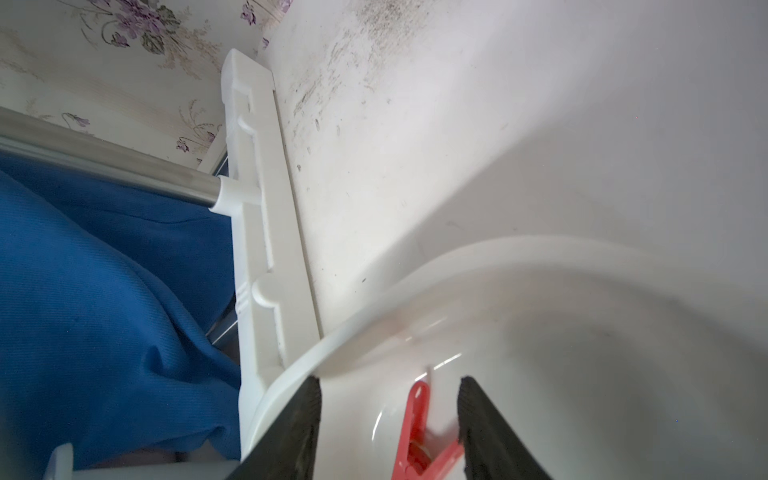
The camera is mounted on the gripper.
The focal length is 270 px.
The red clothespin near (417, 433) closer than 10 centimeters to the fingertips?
Yes.
